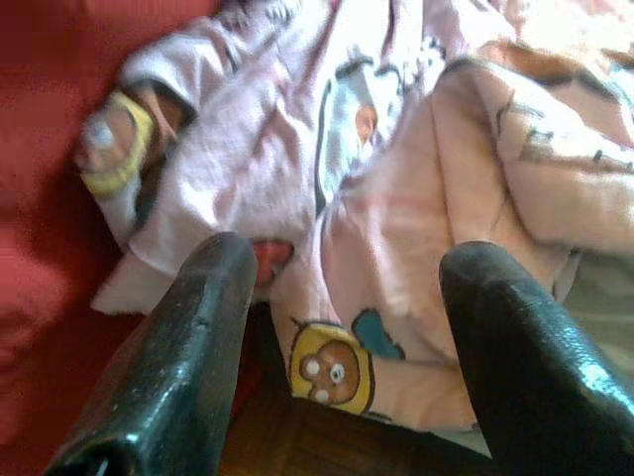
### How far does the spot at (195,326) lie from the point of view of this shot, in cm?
6.2 cm

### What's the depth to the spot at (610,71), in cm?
32.8 cm

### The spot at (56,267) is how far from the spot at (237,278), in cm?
21.7 cm

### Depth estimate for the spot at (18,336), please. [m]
0.238 m

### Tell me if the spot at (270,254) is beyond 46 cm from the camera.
Nope

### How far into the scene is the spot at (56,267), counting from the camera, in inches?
9.7 in

